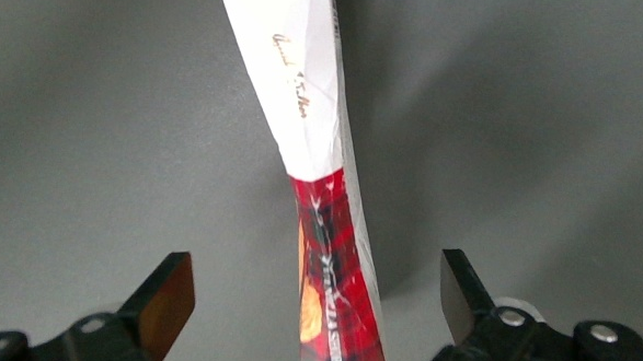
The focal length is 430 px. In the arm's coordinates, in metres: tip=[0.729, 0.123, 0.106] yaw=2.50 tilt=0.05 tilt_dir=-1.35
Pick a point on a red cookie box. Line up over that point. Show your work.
Red cookie box: pixel (310, 125)
Where the gripper would land: (313, 254)
Gap right in the image ~ 0.001 m
Gap up in the image ~ 0.052 m
Image right, in the arm's axes = (cos(yaw), sin(yaw)) = (cos(2.50), sin(2.50)) = (-0.801, 0.598)
Image up, in the arm's axes = (-sin(yaw), cos(yaw)) = (-0.598, -0.801)
Move = gap right * image right + gap up * image up = 0.001 * (-0.801, 0.598) + 0.052 * (-0.598, -0.801) = (-0.032, -0.041) m
Target = tip + move = (0.729, 0.123) + (-0.032, -0.041) = (0.697, 0.082) m
Length of the move = sqrt((-0.032)**2 + (-0.041)**2) = 0.052 m
Lined up before the move (within 0.02 m)? 0.052 >= 0.02, so no
